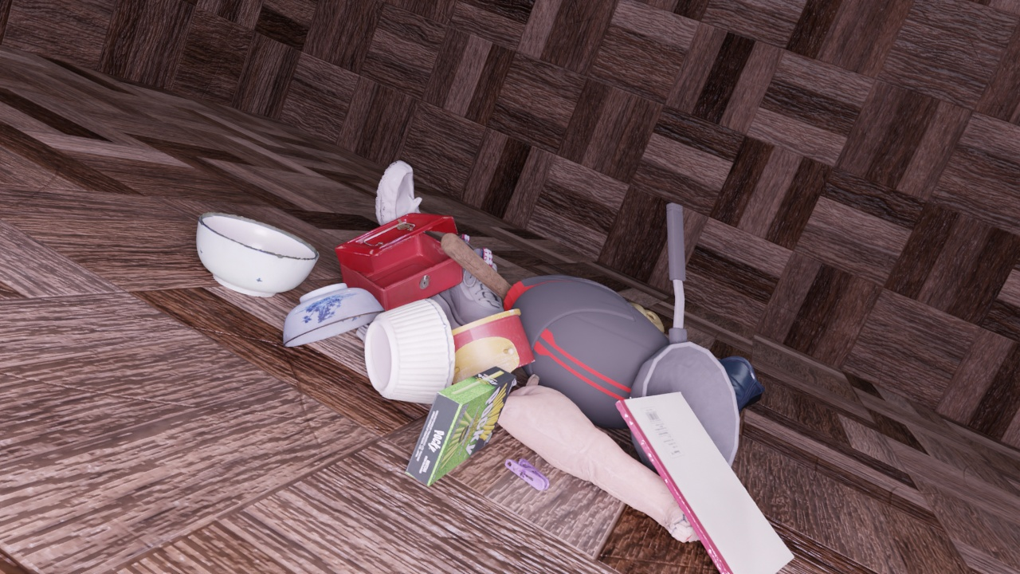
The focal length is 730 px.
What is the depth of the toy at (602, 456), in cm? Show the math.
Edges: (507, 398), (697, 537)
Physical span ~ 25.8 cm
Span in pixels = sqrt((697 - 507)**2 + (537 - 398)**2) = 235 px
Distance from the camera = focal length * physical span / span in pixels = 730 * 25.8 / 235 = 80.1 cm
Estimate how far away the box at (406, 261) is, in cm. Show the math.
Edges: (340, 268), (457, 233)
Physical span ~ 18.6 cm
Span in pixels = sqrt((457 - 340)**2 + (268 - 233)**2) = 122 px
Distance from the camera = focal length * physical span / span in pixels = 730 * 18.6 / 122 = 111.3 cm
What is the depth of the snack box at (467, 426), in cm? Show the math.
Edges: (483, 371), (430, 485)
Physical span ~ 12.0 cm
Span in pixels = sqrt((483 - 430)**2 + (485 - 371)**2) = 126 px
Distance from the camera = focal length * physical span / span in pixels = 730 * 12.0 / 126 = 69.5 cm
